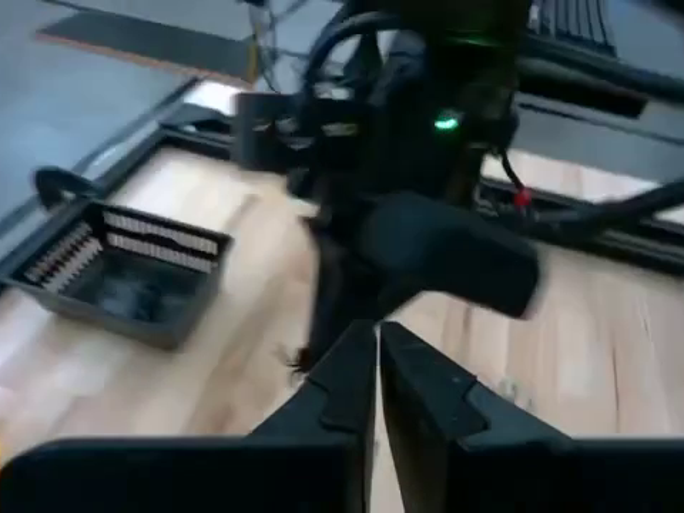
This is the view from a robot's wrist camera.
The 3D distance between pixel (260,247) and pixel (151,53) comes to 2.694 m.
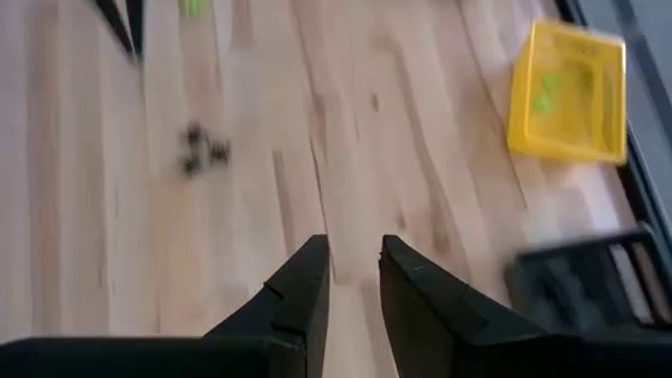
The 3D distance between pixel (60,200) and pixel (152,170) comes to 0.094 m.
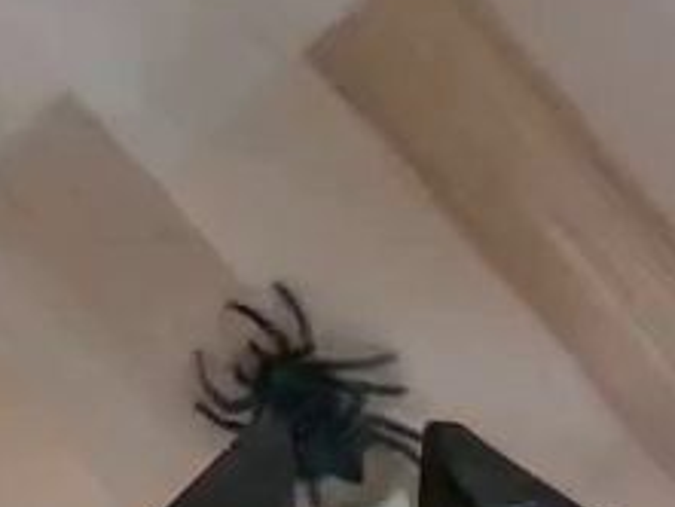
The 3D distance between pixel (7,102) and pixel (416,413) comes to 0.081 m.
